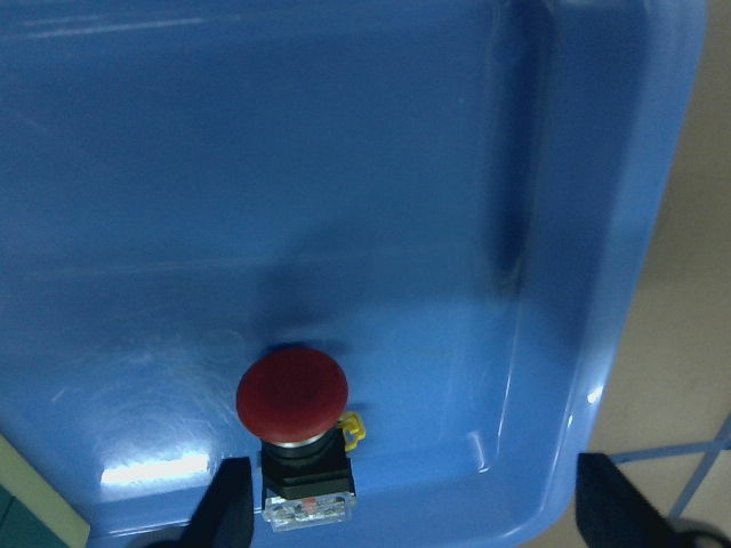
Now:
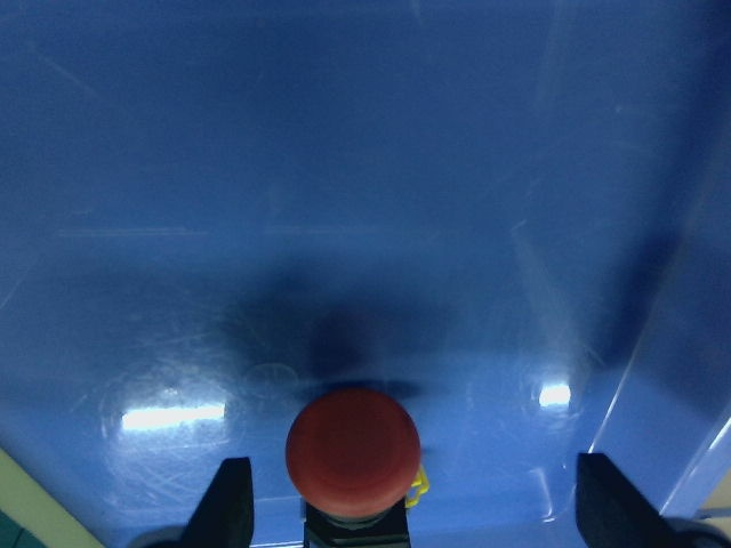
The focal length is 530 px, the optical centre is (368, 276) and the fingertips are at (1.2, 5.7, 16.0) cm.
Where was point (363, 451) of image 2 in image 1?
[299, 392]
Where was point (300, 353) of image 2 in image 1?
[245, 318]
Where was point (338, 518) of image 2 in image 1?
[284, 453]
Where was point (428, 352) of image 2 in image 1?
[351, 308]
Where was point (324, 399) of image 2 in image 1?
[269, 357]
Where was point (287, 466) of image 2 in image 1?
[238, 410]
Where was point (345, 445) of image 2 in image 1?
[285, 389]
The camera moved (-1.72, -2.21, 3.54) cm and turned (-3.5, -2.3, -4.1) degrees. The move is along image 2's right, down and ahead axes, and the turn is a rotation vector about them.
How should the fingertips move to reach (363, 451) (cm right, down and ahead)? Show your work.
In image 1: (299, 392)
Lens distortion: small
Corrected for the turn = (299, 392) rotated by (3.5, 2.3, 4.1) degrees = (314, 354)
Parallax in y = 354 - 451 = -97 px
Pixels from centre = 354 - 276 = 78 px
Depth = (focal length * move down - pixels from centre * move ahead) / parallax = (530 * (-2.21) - 78 * 3.54) / (-97) = (-1171.3 - 276.12) / (-97) = -1447.42 / (-97) = 14.9 cm
Right of the camera = (x - centre x) * depth / focal length = (363 - 368) * 14.9 / 530 = -0.1 cm
Down from the camera = (y - centre y) * depth / focal length = (451 - 276) * 14.9 / 530 = 4.9 cm
From the fingertips = (right, down, depth) - fingertips = (-0.1, 4.9, 14.9) - (1.2, 5.7, 16.0) = (-1.3, -0.8, -1.1) cm
Would the fingertips close on that exact spot? yes
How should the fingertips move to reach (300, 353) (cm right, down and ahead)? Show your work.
In image 1: (245, 318)
Lens distortion: small
Corrected for the turn = (245, 318) rotated by (3.5, 2.3, 4.1) degrees = (266, 277)
Parallax in y = 277 - 353 = -76 px
Pixels from centre = 277 - 276 = 1 px
Depth = (focal length * move down - pixels from centre * move ahead) / parallax = (530 * (-2.21) - 1 * 3.54) / (-76) = (-1171.3 - 3.54) / (-76) = -1174.84 / (-76) = 15.5 cm
Right of the camera = (x - centre x) * depth / focal length = (300 - 368) * 15.5 / 530 = -2.0 cm
Down from the camera = (y - centre y) * depth / focal length = (353 - 276) * 15.5 / 530 = 2.3 cm
From the fingertips = (right, down, depth) - fingertips = (-2.0, 2.3, 15.5) - (1.2, 5.7, 16.0) = (-3.2, -3.4, -0.5) cm
Would the fingertips close on that exact spot? no
